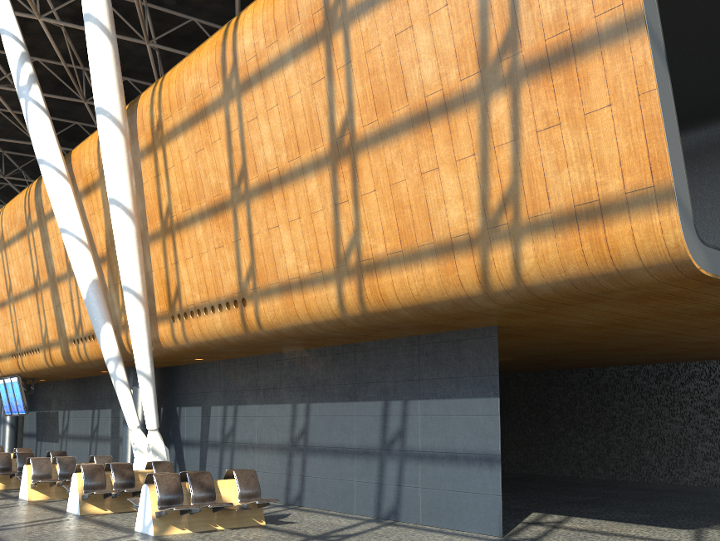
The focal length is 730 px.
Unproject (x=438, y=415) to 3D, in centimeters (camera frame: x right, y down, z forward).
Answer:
(123, 228, 1136)

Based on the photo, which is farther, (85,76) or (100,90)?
(85,76)

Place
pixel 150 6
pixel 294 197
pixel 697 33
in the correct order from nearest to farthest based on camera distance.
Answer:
1. pixel 294 197
2. pixel 697 33
3. pixel 150 6

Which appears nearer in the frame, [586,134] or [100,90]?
[586,134]

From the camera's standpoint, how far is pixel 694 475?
60.9 ft

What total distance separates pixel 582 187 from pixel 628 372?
1428cm

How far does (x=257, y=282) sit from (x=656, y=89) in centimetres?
710

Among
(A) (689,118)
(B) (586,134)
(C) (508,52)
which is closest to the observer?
(B) (586,134)

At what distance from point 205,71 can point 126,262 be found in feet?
13.9

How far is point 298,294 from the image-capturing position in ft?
37.4

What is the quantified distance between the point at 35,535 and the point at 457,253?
23.6 ft

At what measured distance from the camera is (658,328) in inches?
436

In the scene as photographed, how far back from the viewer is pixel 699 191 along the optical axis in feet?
59.4

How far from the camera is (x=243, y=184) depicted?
12156 millimetres

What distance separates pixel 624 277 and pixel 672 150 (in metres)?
1.32

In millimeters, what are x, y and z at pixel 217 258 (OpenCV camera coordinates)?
(-2545, -200, 13065)

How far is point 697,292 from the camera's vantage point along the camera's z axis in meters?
8.03

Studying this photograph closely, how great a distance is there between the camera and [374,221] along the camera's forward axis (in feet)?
32.7

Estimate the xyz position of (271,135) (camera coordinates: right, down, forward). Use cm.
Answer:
(-135, -206, 1142)

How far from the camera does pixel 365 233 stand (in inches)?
398

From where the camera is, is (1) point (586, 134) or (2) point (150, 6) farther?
(2) point (150, 6)

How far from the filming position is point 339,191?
10.4m

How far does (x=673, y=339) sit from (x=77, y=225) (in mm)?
12614
